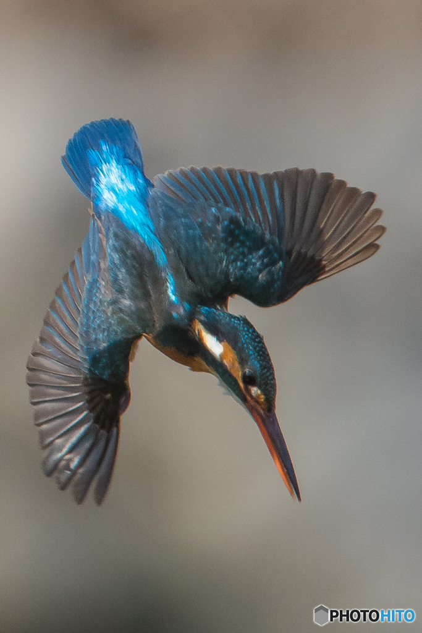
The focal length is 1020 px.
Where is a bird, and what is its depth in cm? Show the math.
Position in the image: (178, 289)
Endpoints: (39, 428), (311, 169)
Apparent size = √((311 - 39)² + (428 - 169)²) = 376 px
Actual size ≈ 12.5 cm
Distance = focal length × actual size / apparent size = 1020 × 12.5 / 376 = 33.9 cm
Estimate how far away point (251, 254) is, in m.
0.343
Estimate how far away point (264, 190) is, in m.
0.352
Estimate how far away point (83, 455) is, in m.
0.330
